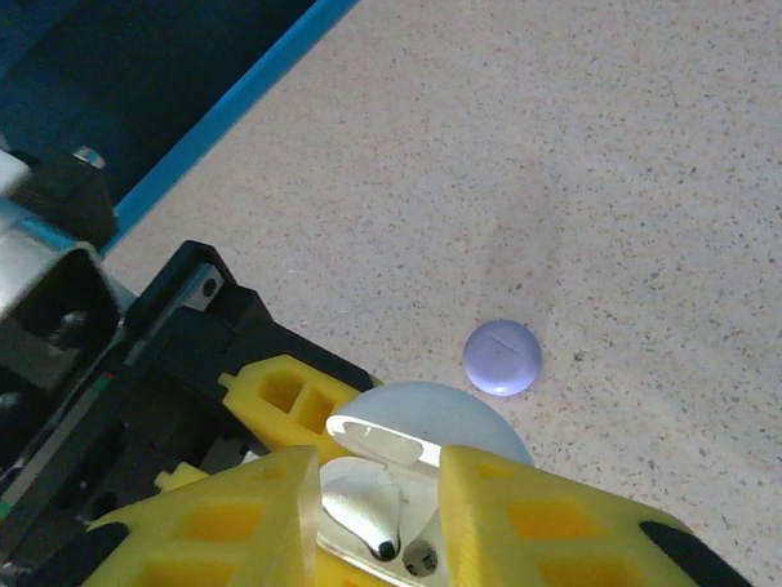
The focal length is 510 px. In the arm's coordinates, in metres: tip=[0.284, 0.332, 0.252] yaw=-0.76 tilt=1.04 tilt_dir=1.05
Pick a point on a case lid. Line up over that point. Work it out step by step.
Case lid: at (440, 419)
Spot straight below the gripper: (412, 485)
Error right in the picture ≈ 0.010 m
Error up in the picture ≈ 0.011 m
Picture right, in the arm's axes = (cos(yaw), sin(yaw)) = (cos(-0.76), sin(-0.76)) = (0.725, -0.689)
Picture up, in the arm's axes = (-sin(yaw), cos(yaw)) = (0.689, 0.725)
Move = error right × picture right + error up × picture up = 0.010 × (0.725, -0.689) + 0.011 × (0.689, 0.725) = (0.015, 0.001) m
New position = tip + move = (0.284, 0.332) + (0.015, 0.001) = (0.299, 0.333) m
Length of the move = √(0.015² + 0.001²) = 0.015 m
Lined up before the move (within 0.02 m)? 0.015 < 0.02, so yes
